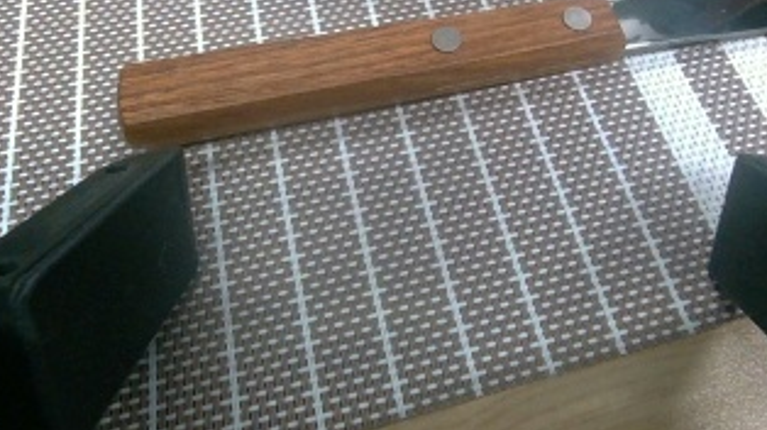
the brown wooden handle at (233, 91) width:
0.015 meters.
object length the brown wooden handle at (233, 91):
0.097 meters.
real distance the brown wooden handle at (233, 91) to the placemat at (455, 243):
0.050 meters.
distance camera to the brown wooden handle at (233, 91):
0.098 meters.
